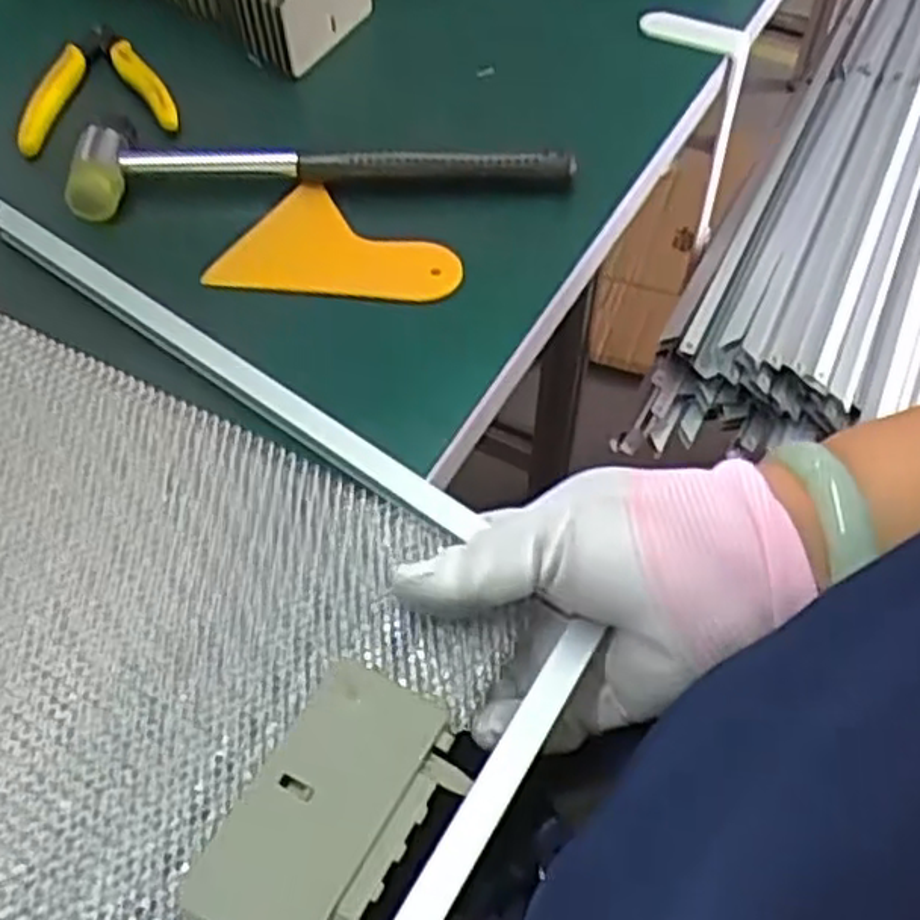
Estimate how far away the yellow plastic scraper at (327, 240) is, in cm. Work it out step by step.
Opposite edges: (213, 260), (462, 281)
Actual size across the view ≈ 11.3 cm
Apparent size = √((462 − 213)² + (281 − 260)²) = 250 px
Focal length ≈ 980 px
Distance from the camera = focal length × actual size / apparent size = 980 × 11.3 / 250 = 44.3 cm
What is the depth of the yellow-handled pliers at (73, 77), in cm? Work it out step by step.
Opposite edges: (15, 139), (179, 109)
Actual size across the view ≈ 8.9 cm
Apparent size = √((179 − 15)² + (139 − 109)²) = 167 px
Distance from the camera = focal length × actual size / apparent size = 980 × 8.9 / 167 = 52.2 cm
